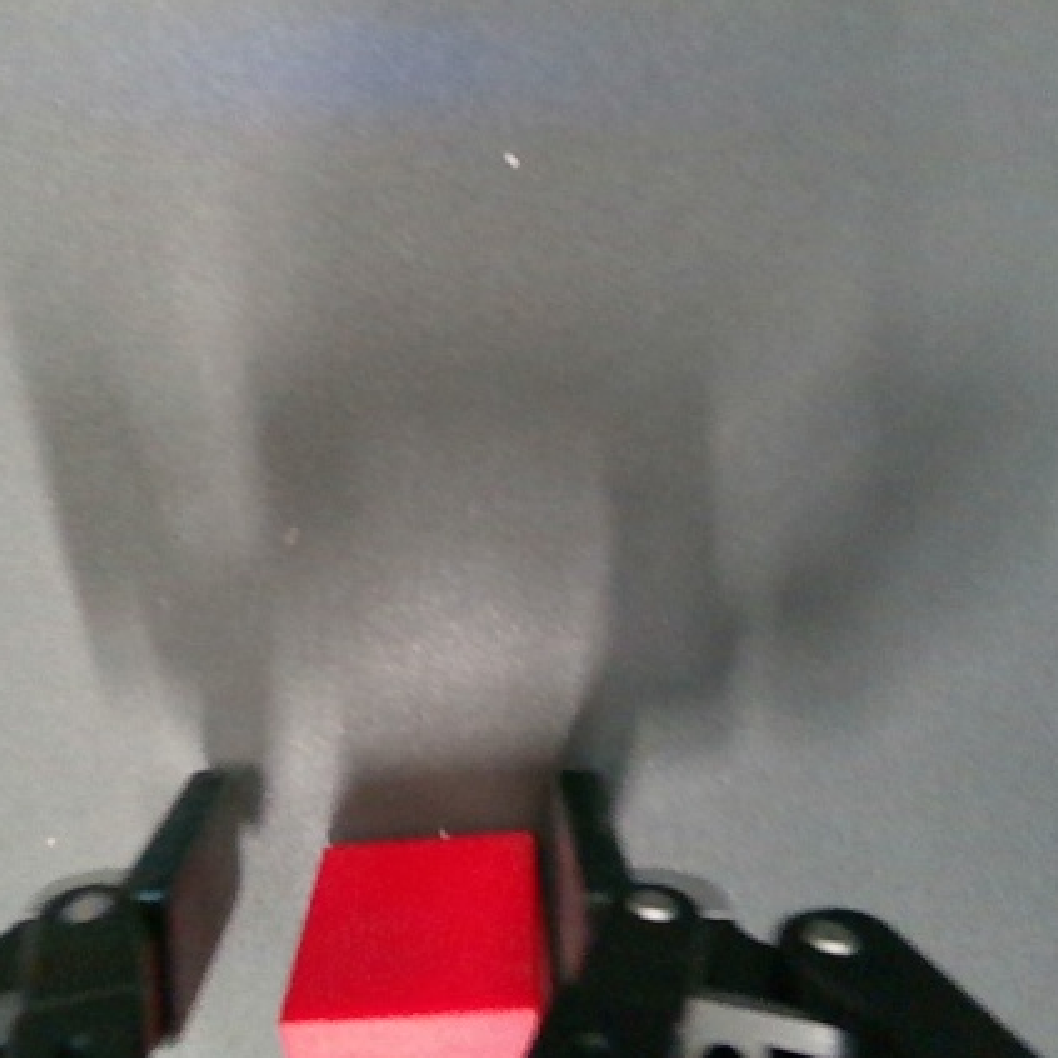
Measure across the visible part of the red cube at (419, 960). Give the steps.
Actual size ≈ 3.5 cm
Opposite edges: (293, 960), (549, 960)
Size in the image = 549 - 293 = 256 px
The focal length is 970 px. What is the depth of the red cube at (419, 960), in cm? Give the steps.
Depth = focal length · actual size / size in the image = 970 · 3.5 / 256 = 13.3 cm
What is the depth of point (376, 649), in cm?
14.8
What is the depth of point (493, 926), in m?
0.137
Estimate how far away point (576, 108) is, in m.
0.122
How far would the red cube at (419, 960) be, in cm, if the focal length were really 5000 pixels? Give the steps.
Depth = focal length · actual size / size in the image = 5000 · 3.5 / 256 = 68.4 cm
